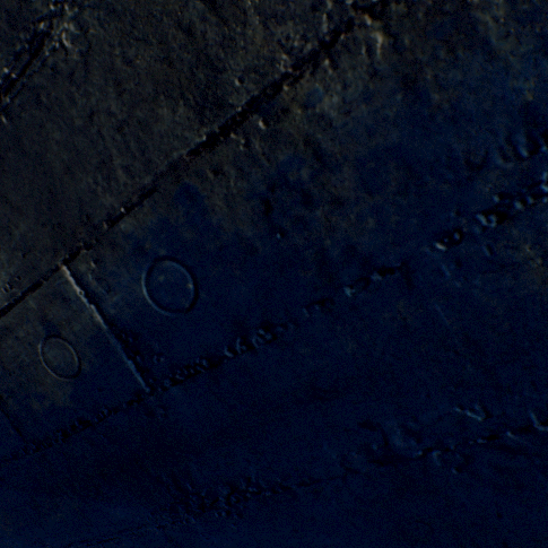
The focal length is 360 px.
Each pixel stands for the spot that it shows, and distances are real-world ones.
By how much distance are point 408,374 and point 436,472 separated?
0.20 meters

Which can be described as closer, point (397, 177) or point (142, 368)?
point (397, 177)

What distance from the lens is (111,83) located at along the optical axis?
61 centimetres

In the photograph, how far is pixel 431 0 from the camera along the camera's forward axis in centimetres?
50

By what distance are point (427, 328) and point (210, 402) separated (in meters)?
0.45

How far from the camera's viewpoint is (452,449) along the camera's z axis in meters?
0.65

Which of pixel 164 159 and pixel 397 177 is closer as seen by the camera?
pixel 397 177

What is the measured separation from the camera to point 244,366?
71 centimetres

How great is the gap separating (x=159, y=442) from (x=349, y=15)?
2.91ft

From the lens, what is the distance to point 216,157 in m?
0.61

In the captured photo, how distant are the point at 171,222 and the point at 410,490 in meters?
0.68

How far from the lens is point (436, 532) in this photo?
2.32 feet

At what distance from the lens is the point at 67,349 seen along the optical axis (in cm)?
81

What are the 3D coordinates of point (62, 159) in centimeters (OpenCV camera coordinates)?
(-41, -22, 68)

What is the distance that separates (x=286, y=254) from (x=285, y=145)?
18 cm

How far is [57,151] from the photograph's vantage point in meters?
0.67

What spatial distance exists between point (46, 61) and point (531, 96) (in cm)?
76

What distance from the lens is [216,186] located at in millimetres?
623

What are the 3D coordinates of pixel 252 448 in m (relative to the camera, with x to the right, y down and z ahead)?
(-0.05, 0.37, 0.76)

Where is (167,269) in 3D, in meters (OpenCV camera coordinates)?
(-0.21, -0.01, 0.69)

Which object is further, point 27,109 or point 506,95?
point 27,109

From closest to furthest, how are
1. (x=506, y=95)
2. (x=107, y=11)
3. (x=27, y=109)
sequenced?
1. (x=506, y=95)
2. (x=107, y=11)
3. (x=27, y=109)

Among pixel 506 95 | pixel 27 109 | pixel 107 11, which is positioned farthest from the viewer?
pixel 27 109
